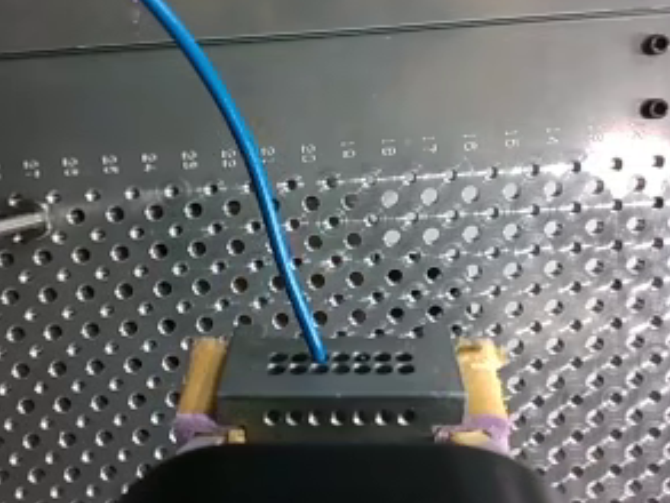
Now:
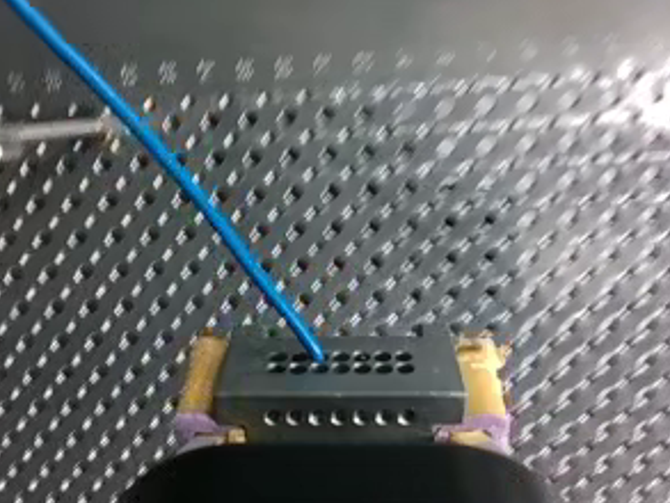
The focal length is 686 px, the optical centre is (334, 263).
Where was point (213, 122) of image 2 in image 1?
[158, 212]
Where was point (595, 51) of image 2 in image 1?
[537, 142]
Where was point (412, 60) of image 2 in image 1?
[357, 152]
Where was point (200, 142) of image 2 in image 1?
[145, 232]
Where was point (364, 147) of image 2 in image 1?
[311, 236]
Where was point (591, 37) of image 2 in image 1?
[532, 129]
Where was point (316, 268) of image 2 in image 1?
hidden
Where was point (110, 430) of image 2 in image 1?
out of view
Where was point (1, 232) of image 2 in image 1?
out of view
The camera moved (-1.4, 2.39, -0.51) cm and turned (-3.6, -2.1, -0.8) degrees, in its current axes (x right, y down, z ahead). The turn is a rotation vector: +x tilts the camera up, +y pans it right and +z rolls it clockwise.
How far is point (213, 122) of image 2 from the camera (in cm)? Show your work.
Match in image 1: (158, 212)
Lens distortion: small
Corrected for the turn = (158, 212) rotated by (3.6, 2.1, 0.8) degrees = (185, 167)
Disparity in y = 167 − 122 = 45 px
Pixels from centre = 167 − 263 = -96 px
Depth = (focal length × move down − pixels from centre × move ahead) / disparity = (686 × 2.39 − (-96) × (-0.51)) / 45 = (1639.54 − 48.96) / 45 = 1590.58 / 45 = 35.3 cm
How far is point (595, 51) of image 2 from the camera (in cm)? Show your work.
Match in image 1: (537, 142)
Lens distortion: small
Corrected for the turn = (537, 142) rotated by (3.6, 2.1, 0.8) degrees = (570, 98)
Disparity in y = 98 − 51 = 47 px
Pixels from centre = 98 − 263 = -165 px
Depth = (focal length × move down − pixels from centre × move ahead) / disparity = (686 × 2.39 − (-165) × (-0.51)) / 47 = (1639.54 − 84.15) / 47 = 1555.39 / 47 = 33.1 cm
